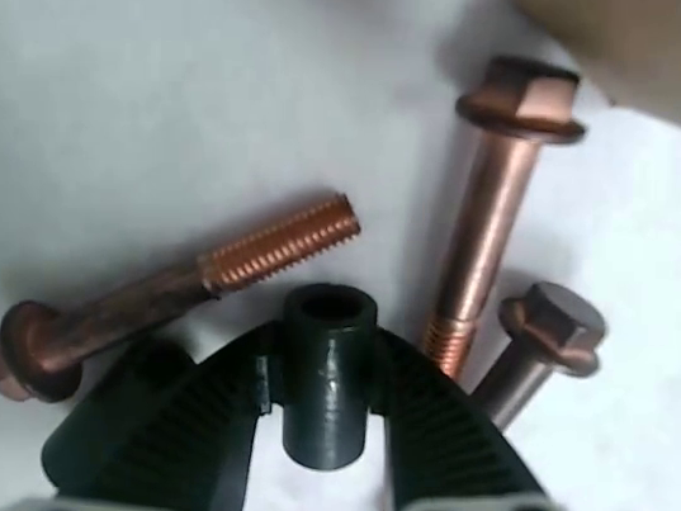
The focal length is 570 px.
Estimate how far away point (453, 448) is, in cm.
9.2
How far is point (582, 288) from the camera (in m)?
0.11
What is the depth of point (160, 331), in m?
0.12
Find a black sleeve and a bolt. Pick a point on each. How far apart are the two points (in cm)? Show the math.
Black sleeve: pixel (326, 403), depth ≈ 11.3 cm
Bolt: pixel (170, 289), depth ≈ 10.5 cm
Gap in the image plane ≈ 3.7 cm
Depth gap = 11.3 - 10.5 = 0.8 cm
Straight-line distance = √(gap in the image plane² + depth gap²) = √(3.7² + 0.8²) = 3.8 cm
